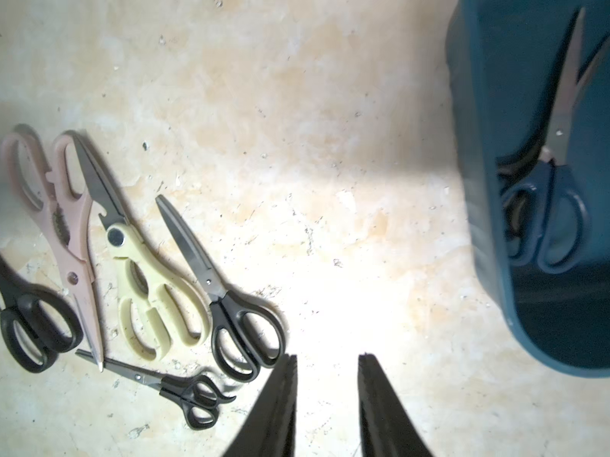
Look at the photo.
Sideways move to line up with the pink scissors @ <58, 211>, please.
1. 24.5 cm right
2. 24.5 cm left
2
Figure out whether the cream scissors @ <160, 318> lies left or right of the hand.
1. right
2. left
2
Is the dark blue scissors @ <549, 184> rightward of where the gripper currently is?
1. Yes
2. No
1
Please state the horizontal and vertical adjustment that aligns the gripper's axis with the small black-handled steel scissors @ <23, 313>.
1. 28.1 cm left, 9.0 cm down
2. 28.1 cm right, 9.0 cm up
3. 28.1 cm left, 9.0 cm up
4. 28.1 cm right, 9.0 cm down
1
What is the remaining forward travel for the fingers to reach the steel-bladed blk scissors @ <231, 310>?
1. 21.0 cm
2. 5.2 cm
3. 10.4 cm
3
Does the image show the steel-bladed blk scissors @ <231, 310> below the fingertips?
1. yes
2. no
2
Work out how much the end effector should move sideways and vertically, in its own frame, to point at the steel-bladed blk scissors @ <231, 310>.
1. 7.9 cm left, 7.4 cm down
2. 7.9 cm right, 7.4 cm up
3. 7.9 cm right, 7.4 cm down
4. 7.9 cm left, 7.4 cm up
1
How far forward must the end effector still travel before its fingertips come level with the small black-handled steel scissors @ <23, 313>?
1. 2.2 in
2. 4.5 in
2
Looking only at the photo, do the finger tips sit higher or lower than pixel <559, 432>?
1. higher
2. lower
1
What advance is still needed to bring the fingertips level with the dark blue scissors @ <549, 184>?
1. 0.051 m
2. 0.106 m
2
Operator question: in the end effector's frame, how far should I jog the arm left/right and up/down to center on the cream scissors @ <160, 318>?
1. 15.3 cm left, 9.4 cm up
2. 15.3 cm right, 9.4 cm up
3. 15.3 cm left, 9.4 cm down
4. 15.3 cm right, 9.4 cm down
3
